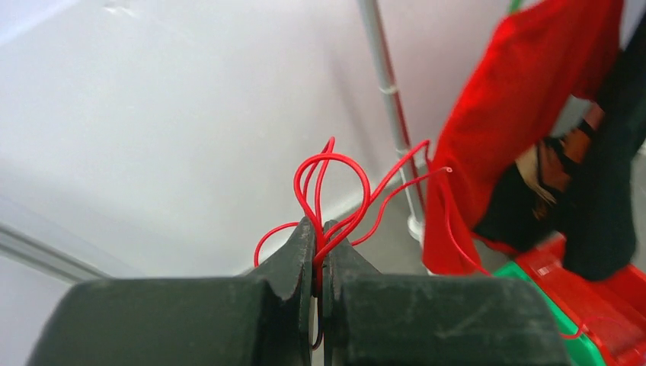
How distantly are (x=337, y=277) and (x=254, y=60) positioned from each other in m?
0.500

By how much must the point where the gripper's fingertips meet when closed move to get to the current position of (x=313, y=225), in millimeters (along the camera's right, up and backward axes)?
(-1, 2, 17)

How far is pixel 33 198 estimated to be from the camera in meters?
0.500

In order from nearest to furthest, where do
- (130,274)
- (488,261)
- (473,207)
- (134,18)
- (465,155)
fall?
1. (465,155)
2. (134,18)
3. (473,207)
4. (488,261)
5. (130,274)

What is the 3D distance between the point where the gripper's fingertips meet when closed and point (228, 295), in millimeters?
116

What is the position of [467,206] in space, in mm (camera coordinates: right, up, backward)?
(211, -31, -478)

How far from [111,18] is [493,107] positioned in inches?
18.87

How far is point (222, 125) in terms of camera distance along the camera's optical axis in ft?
1.831

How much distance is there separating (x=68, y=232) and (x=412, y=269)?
24.54 inches

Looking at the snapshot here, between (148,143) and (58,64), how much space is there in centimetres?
15.2

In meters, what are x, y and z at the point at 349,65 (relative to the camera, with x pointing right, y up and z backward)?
(0.047, 0.212, -0.585)

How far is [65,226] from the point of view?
21.66 inches

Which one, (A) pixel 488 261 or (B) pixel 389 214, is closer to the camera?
(A) pixel 488 261

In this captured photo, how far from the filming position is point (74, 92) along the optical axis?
0.441m

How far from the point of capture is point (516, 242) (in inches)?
22.48

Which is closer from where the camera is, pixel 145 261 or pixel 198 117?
pixel 198 117

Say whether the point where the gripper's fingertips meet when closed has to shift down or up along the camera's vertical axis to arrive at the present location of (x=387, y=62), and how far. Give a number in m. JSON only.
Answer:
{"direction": "up", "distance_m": 0.160}

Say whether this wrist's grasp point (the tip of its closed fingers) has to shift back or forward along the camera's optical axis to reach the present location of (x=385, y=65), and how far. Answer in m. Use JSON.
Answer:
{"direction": "forward", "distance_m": 0.235}

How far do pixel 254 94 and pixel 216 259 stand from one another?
39.7cm

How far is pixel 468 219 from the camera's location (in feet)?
1.715

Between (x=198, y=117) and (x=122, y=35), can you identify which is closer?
(x=122, y=35)

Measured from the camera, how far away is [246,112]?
22.09 inches

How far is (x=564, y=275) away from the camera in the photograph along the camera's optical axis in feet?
1.790

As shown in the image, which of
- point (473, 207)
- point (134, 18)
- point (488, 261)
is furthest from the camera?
point (488, 261)

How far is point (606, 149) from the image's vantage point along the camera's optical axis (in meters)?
0.300

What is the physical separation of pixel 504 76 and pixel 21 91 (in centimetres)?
59.0

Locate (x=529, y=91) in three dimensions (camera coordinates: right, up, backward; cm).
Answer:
(27.0, 12.3, -42.7)
